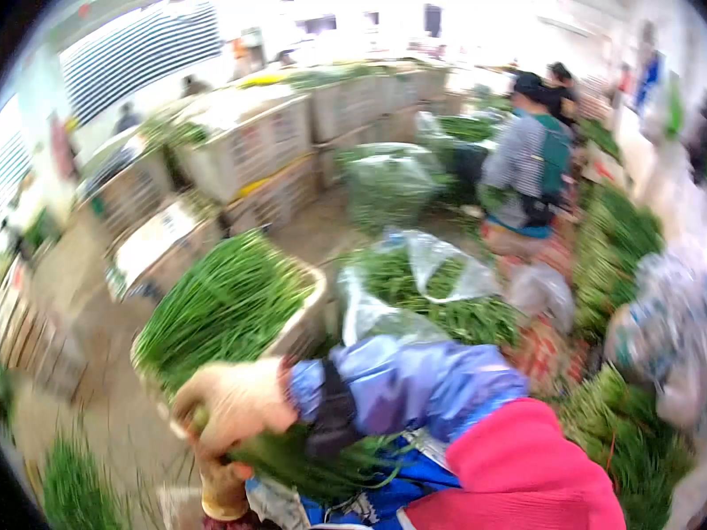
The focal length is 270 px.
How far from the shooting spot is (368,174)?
1305 mm

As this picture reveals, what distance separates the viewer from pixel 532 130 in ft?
3.040

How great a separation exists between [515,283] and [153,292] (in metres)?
1.745

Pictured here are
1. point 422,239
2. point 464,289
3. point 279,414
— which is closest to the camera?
point 279,414

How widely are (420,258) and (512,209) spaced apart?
70.0 cm

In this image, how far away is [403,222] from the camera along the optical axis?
1594 mm

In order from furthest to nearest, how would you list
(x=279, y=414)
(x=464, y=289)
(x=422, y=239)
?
(x=422, y=239), (x=464, y=289), (x=279, y=414)

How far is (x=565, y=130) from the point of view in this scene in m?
0.929

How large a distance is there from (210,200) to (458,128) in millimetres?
1540

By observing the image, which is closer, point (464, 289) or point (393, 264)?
point (464, 289)

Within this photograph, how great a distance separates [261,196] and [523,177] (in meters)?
1.349

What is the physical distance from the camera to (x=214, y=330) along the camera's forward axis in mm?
711

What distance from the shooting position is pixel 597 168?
6.716 feet

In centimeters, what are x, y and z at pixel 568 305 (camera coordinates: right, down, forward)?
(101.5, 18.9, 98.2)

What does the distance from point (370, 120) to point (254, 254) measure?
1396mm

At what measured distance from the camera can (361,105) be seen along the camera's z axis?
1.637 metres

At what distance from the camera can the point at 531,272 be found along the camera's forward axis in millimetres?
1134

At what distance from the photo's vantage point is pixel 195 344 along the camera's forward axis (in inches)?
26.92

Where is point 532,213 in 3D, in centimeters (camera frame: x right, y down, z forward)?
(86.6, -26.2, 110.2)

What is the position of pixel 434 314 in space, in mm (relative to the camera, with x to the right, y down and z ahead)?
(230, 142, 742)

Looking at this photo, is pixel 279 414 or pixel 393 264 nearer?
pixel 279 414

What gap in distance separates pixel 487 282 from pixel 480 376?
675 mm
